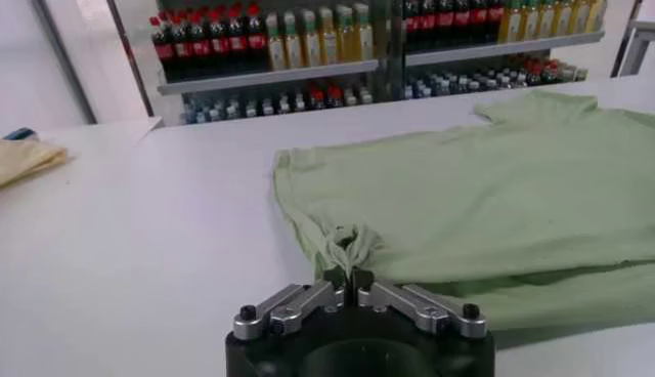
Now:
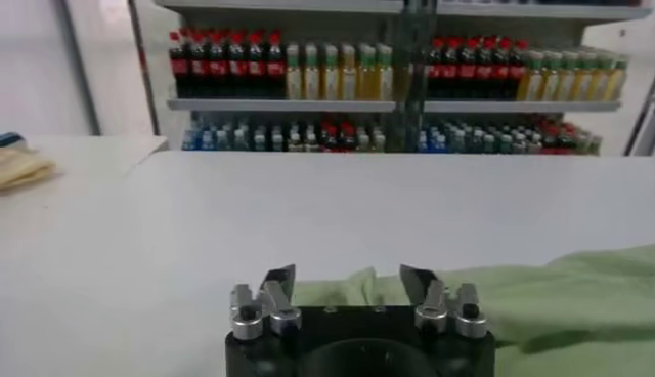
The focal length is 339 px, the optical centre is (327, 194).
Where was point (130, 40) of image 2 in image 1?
[113, 31]
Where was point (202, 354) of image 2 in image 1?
[208, 266]
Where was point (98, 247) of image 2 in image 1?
[117, 207]
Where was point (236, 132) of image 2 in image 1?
[228, 109]
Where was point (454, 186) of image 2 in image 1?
[419, 126]
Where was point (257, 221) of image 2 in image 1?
[245, 173]
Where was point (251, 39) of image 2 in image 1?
[229, 15]
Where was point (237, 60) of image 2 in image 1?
[219, 38]
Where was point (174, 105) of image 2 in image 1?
[165, 90]
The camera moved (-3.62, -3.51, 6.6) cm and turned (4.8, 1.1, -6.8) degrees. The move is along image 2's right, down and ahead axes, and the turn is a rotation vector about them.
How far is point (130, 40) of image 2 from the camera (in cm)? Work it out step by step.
Same point in image 1: (113, 31)
Lens distortion: small
Corrected for the turn = (113, 31) rotated by (-4.8, -1.1, 6.8) degrees = (131, 39)
Parallax in x = 131 - 130 = 1 px, too small to triangulate
Depth ≈ 180.3 cm
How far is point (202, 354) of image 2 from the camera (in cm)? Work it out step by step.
Same point in image 1: (208, 266)
Lens distortion: small
Corrected for the turn = (208, 266) rotated by (-4.8, -1.1, 6.8) degrees = (189, 281)
Parallax in y = 281 - 354 = -73 px
Pixels from centre = 281 - 194 = 87 px
Depth = (focal length × move down - pixels from centre × move ahead) / parallax = (339 × (-3.51) - 87 × 6.6) / (-73) = (-1189.89 - 574.2) / (-73) = -1764.09 / (-73) = 24.2 cm
